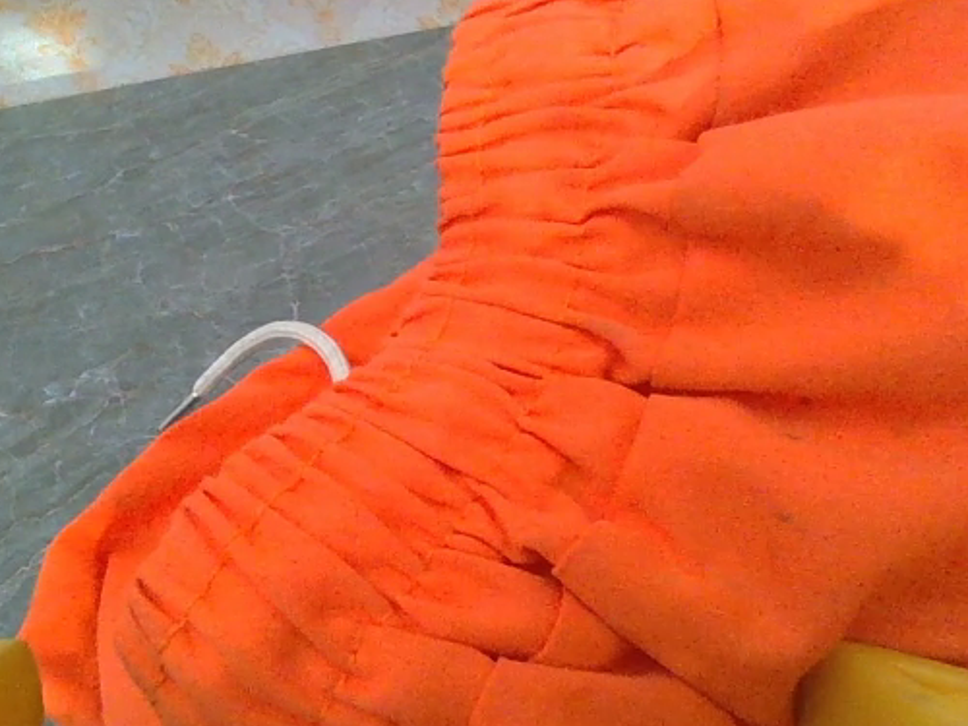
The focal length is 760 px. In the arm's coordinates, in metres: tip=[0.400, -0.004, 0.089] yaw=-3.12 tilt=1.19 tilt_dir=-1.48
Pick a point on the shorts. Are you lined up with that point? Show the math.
Shorts: pixel (566, 479)
Spot straight below the gripper: (421, 679)
Gap right in the picture ≈ 0.020 m
Gap up in the picture ≈ 0.020 m
Picture right, in the arm's axes = (cos(yaw), sin(yaw)) = (cos(-3.12), sin(-3.12)) = (-1.000, -0.022)
Picture up, in the arm's axes = (-sin(yaw), cos(yaw)) = (0.022, -1.000)
Move = gap right · picture right + gap up · picture up = 0.020 · (-1.000, -0.022) + 0.020 · (0.022, -1.000) = (-0.020, -0.020) m
Target = tip + move = (0.400, -0.004) + (-0.020, -0.020) = (0.380, -0.024) m
Length of the move = √((-0.020)² + (-0.020)²) = 0.028 m
Lined up (within 0.02 m)? 0.028 ≥ 0.02, so no
